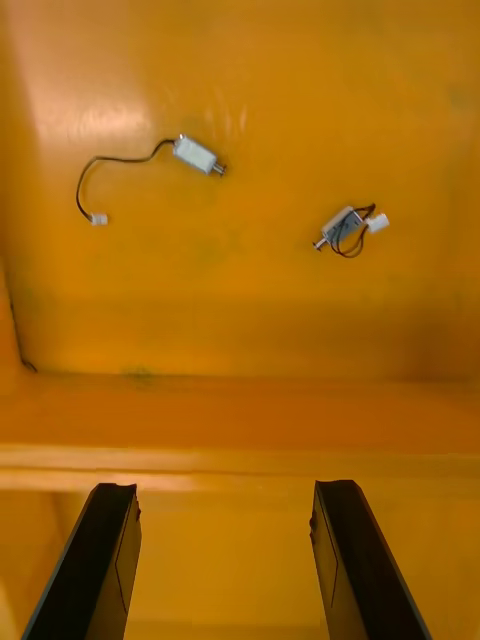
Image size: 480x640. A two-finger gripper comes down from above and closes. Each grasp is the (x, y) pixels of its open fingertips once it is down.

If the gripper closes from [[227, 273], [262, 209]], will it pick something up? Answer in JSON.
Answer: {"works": false, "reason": "misses"}

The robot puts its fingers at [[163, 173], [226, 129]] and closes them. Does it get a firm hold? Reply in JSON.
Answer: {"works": true}

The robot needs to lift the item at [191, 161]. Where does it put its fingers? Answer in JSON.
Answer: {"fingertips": [[186, 186], [217, 130]]}

